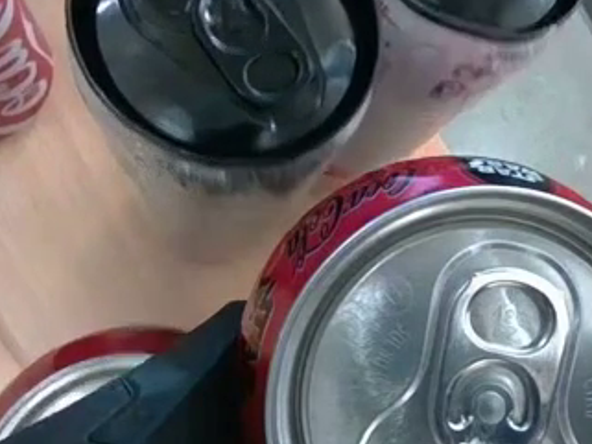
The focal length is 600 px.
range the red can @ 478,365 to point 189,385:
3.6 centimeters
range point 544,378 to point 174,63:
8.1 centimeters
range point 399,242 to point 76,159:
21.3 centimeters
